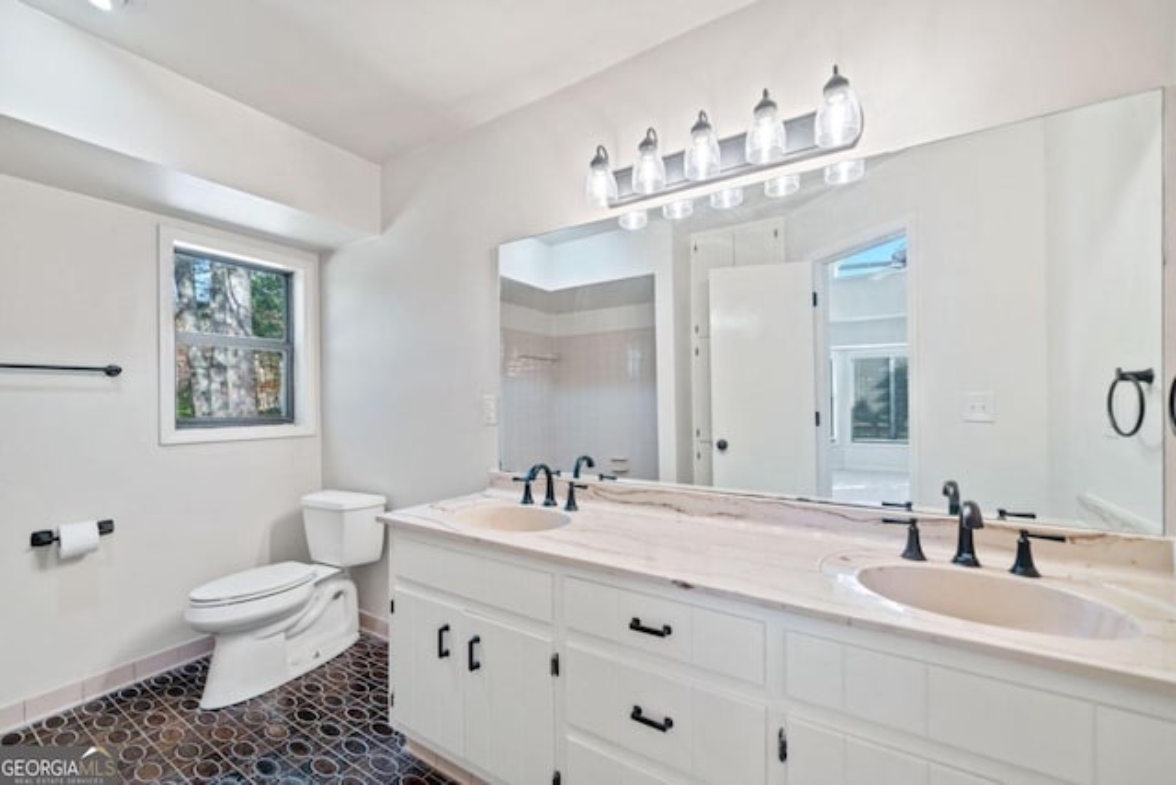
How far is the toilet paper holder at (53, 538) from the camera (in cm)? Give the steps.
Edges: (29, 540), (114, 526)
Real span ≈ 33.0 cm
Apparent span = √((114 − 29)² + (540 − 526)²) = 86 px
Focal length ≈ 510 px
Distance from the camera = focal length × real span ÷ apparent span = 510 × 33.0 ÷ 86 = 195.7 cm
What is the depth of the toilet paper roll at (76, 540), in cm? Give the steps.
Edges: (58, 540), (100, 540)
Real span ≈ 16.4 cm
Apparent span = 100 − 58 = 42 px
Distance from the camera = focal length × real span ÷ apparent span = 510 × 16.4 ÷ 42 = 199.1 cm
